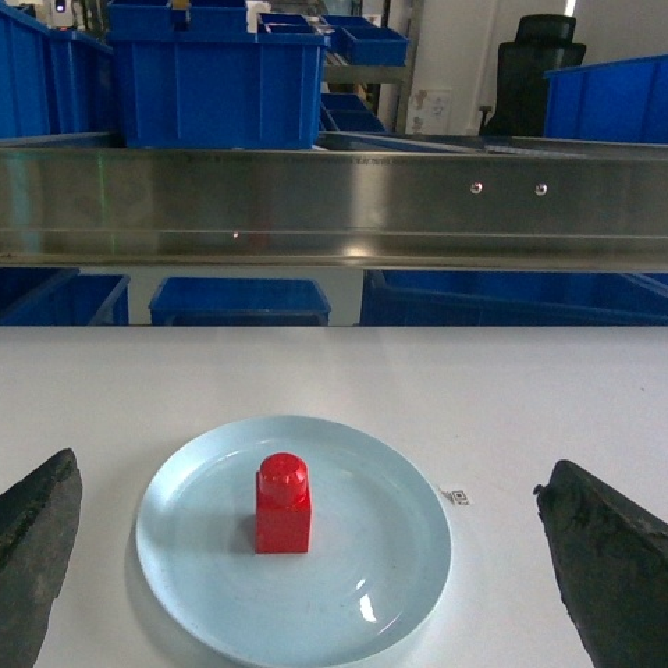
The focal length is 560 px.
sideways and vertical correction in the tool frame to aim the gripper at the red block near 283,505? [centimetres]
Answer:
The in-plane displacement from the gripper axis to the red block near 283,505 amounts to 0.1 centimetres left and 16.2 centimetres down.
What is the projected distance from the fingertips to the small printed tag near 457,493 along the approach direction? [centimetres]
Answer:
The gripper's remaining advance to be level with the small printed tag near 457,493 is 20.0 centimetres.
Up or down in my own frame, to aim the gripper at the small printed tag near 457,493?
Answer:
In gripper coordinates, the vertical direction toward the small printed tag near 457,493 is down.
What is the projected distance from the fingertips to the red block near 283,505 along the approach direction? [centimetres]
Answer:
The gripper's remaining advance to be level with the red block near 283,505 is 14.5 centimetres.
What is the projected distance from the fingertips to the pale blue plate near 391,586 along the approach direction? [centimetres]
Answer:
The gripper's remaining advance to be level with the pale blue plate near 391,586 is 12.2 centimetres.
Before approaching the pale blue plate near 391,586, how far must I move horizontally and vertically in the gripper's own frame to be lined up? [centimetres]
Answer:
To center the pale blue plate near 391,586 on the tool axis, the gripper moves 5.9 centimetres right and 20.0 centimetres down.
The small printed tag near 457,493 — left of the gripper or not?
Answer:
no
